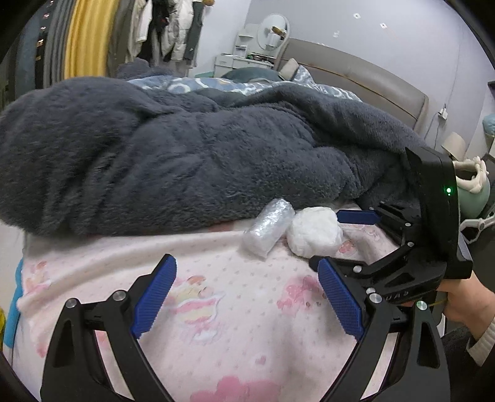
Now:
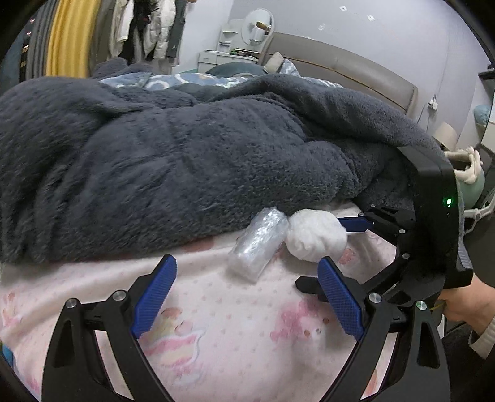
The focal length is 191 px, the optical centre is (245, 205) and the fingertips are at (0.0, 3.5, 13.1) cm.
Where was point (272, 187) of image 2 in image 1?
[283, 183]
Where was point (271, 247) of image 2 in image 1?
[278, 229]
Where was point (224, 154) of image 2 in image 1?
[246, 154]
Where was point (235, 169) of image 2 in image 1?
[255, 166]
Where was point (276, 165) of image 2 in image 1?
[287, 165]
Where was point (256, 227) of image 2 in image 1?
[266, 212]
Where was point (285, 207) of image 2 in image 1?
[293, 201]
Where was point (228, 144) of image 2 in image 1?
[249, 146]
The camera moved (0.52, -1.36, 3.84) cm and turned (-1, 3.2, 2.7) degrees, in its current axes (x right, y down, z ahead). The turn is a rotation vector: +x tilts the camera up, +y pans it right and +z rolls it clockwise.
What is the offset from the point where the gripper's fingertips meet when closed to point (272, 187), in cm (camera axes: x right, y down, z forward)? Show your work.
Same point in image 1: (283, 183)
Lens distortion: small
With the camera's turn undone = (283, 183) rotated by (1, -3.2, -2.7) degrees = (271, 178)
Disparity in y = 178 - 187 = -9 px, too small to triangulate
Depth by eye: about 17.5 cm
Right of the camera = (x - centre x) * depth / focal length = (272 - 245) * 17.5 / 191 = 2.5 cm
Down from the camera = (y - centre y) * depth / focal length = (187 - 205) * 17.5 / 191 = -1.6 cm
Offset = (right, down, depth) - fingertips = (2.5, -1.6, 17.5) - (0.0, 3.5, 13.1) = (2.5, -5.1, 4.4) cm
Between the fingers? no
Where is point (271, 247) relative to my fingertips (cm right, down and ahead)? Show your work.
Same point in image 1: (278, 229)
Lens distortion: small
With the camera's turn undone = (278, 229) rotated by (1, -3.2, -2.7) degrees = (268, 224)
Disparity in y = 224 - 247 = -23 px
Pixels from centre = 224 - 205 = 19 px
Depth = (focal length * move down - pixels from centre * move ahead) / disparity = (191 * (-1.36) - 19 * 3.84) / (-23) = (-259.76 - 72.96) / (-23) = -332.72 / (-23) = 14.5 cm
Right of the camera = (x - centre x) * depth / focal length = (271 - 245) * 14.5 / 191 = 2.0 cm
Down from the camera = (y - centre y) * depth / focal length = (247 - 205) * 14.5 / 191 = 3.2 cm
Offset = (right, down, depth) - fingertips = (2.0, 3.2, 14.5) - (0.0, 3.5, 13.1) = (2.0, -0.3, 1.4) cm
Between the fingers? maybe
